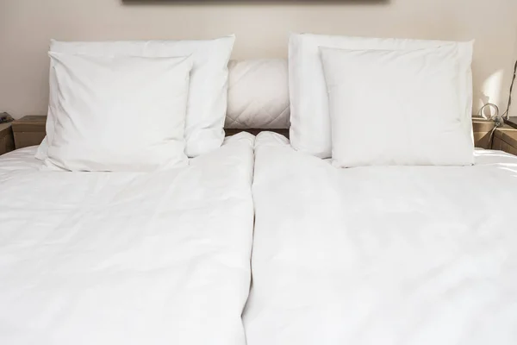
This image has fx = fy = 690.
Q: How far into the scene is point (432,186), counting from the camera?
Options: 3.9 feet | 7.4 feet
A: 7.4 feet
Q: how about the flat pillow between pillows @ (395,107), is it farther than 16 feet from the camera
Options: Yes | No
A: No
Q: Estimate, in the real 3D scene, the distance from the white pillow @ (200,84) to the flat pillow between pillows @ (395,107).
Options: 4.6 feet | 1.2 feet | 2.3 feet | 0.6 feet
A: 2.3 feet
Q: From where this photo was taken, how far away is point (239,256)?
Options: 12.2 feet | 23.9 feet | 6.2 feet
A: 6.2 feet
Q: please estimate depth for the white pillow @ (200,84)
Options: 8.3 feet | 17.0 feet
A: 8.3 feet
